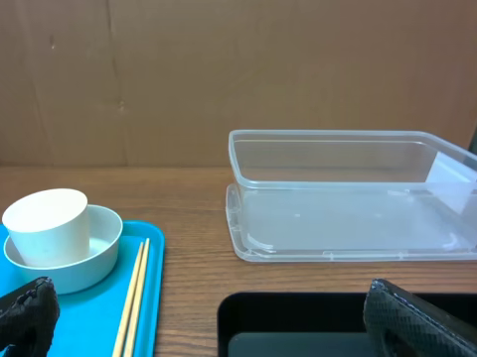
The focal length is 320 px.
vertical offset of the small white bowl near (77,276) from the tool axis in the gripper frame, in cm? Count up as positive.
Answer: -15.2
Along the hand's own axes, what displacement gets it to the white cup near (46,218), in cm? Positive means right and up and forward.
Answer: -16.2, -9.6, 19.6
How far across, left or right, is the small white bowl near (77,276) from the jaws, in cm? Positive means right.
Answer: -13.4
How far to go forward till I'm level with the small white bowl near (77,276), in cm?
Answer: 17.8
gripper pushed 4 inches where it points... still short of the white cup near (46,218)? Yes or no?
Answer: yes
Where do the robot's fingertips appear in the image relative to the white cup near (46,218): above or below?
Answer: below
